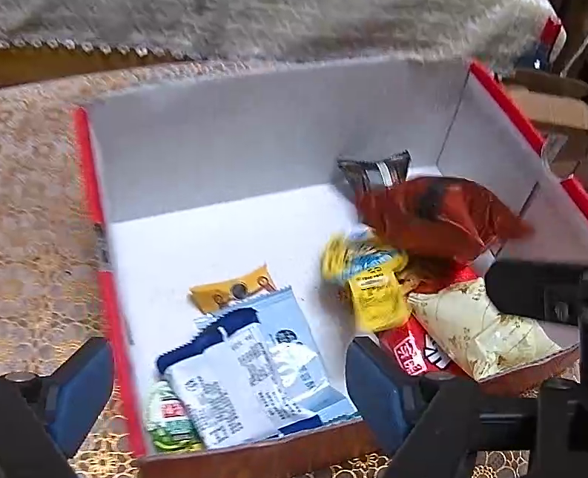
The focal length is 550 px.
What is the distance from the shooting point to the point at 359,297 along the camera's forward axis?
0.325 metres

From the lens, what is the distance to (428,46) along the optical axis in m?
0.973

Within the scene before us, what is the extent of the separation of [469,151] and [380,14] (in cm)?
60.5

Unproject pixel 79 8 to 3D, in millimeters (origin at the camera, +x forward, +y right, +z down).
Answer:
(869, -371, -407)

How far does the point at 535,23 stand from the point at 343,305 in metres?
0.836

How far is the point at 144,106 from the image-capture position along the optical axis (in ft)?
1.040

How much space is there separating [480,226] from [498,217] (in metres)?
0.015

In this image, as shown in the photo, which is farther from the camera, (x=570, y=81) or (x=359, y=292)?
(x=570, y=81)

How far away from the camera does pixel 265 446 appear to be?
19.6 centimetres

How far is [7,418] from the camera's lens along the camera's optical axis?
0.266 feet

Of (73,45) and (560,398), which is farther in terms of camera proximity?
(73,45)

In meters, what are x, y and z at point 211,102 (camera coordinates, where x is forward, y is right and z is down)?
(0.334, -0.050, -0.084)

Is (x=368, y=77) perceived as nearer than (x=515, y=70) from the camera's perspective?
Yes

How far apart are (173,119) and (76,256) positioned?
0.387ft

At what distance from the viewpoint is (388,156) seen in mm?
431

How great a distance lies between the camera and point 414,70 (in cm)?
37.1

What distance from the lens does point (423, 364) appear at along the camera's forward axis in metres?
0.310

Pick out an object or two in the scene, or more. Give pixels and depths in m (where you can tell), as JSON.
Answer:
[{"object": "yellow pouch", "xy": [374, 289], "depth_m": 0.323}, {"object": "blue-white packet", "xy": [259, 375], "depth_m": 0.283}, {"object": "red-rimmed box", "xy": [504, 93]}, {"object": "dark wrapper", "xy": [374, 171], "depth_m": 0.398}, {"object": "cream bag", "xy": [474, 330], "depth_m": 0.287}]
